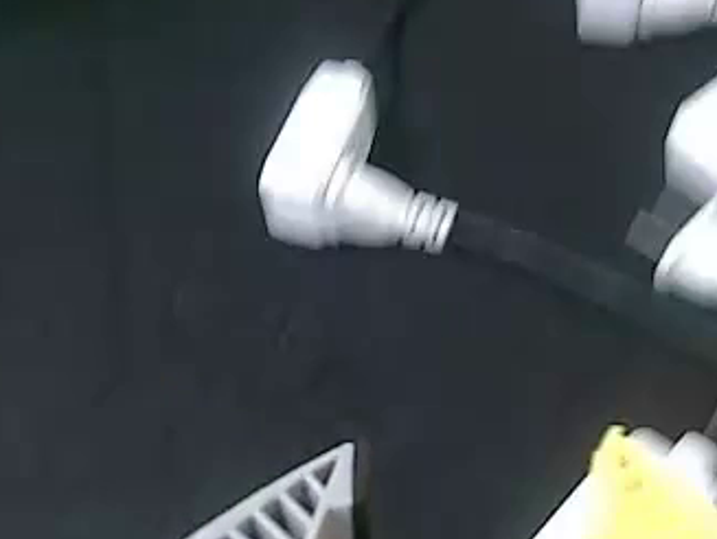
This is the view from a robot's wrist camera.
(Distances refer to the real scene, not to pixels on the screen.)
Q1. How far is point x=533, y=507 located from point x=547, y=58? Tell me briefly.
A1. My estimate is 5.9 inches.

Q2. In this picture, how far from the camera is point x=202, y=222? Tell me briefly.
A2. 12.6 inches.

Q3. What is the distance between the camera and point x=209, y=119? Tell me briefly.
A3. Maybe 13.6 inches.

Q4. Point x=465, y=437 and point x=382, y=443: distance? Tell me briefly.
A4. About 0.9 inches, straight-line.

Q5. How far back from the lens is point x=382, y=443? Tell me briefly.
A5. The depth is 10.4 inches.

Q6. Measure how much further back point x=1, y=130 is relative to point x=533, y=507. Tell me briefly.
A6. Close to 4.9 inches.

